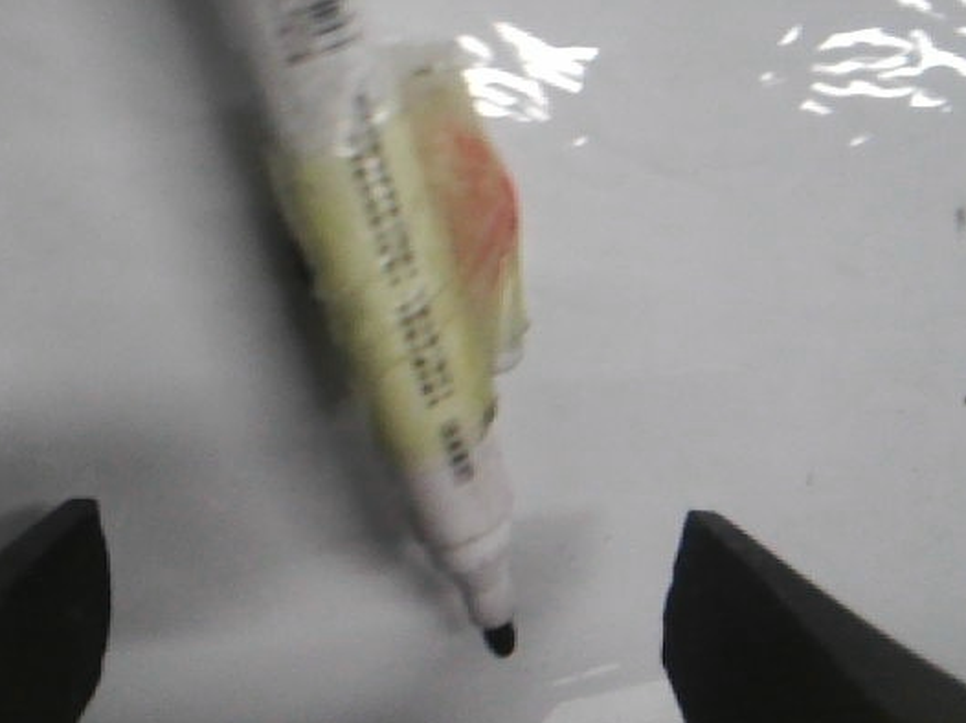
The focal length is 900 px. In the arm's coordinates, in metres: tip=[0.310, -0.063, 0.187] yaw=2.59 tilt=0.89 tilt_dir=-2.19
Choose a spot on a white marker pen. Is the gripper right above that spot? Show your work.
White marker pen: at (392, 301)
Spot straight below the gripper: (360, 632)
Gap right in the picture ~ -0.004 m
Gap up in the picture ~ 0.025 m
Picture right, in the arm's axes = (cos(yaw), sin(yaw)) = (cos(2.59), sin(2.59)) = (-0.852, 0.524)
Picture up, in the arm's axes = (-sin(yaw), cos(yaw)) = (-0.524, -0.852)
Move = gap right * picture right + gap up * picture up = -0.004 * (-0.852, 0.524) + 0.025 * (-0.524, -0.852) = (-0.010, -0.023) m
Target = tip + move = (0.310, -0.063) + (-0.010, -0.023) = (0.300, -0.086) m
Length of the move = sqrt((-0.010)**2 + (-0.023)**2) = 0.025 m
Lined up (within 0.02 m)? 0.025 >= 0.02, so no
